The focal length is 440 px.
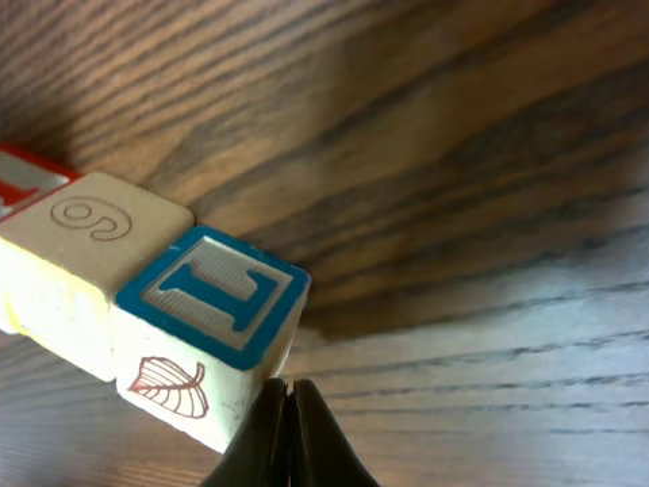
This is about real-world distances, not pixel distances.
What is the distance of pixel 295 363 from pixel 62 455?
0.192 meters

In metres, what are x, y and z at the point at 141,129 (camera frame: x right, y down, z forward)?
(-0.040, -0.025, 0.091)

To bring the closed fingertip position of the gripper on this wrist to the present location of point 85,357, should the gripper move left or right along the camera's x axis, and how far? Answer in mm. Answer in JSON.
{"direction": "left", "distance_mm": 45}

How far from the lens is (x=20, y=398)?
202 mm

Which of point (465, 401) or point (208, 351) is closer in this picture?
point (208, 351)

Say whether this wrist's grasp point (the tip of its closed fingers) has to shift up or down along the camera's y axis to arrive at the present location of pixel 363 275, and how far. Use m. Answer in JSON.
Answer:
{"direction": "up", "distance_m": 0.028}

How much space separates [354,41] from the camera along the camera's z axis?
69mm

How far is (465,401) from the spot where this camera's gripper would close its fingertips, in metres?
0.040

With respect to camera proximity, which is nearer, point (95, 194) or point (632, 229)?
point (632, 229)

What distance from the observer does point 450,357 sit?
0.096 m

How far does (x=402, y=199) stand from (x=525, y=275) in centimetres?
2.5

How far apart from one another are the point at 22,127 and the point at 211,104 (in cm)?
5.8

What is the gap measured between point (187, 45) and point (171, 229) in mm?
37

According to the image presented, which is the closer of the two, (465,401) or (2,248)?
(2,248)

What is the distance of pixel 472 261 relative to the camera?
8.2cm

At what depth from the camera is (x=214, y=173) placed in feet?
0.299

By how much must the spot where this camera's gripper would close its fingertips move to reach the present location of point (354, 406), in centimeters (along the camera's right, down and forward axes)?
(1.6, 0.8, 2.1)

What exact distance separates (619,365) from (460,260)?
0.034m

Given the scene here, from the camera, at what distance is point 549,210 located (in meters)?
0.073

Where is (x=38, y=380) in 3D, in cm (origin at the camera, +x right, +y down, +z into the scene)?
(-12.7, 6.1, 18.3)

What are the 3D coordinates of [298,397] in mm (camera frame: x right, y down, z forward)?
(-5, 28, 81)

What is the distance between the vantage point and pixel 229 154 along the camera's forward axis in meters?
0.087

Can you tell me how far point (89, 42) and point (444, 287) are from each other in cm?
8.6

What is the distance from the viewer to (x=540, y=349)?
0.087 meters

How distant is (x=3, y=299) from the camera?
91 mm
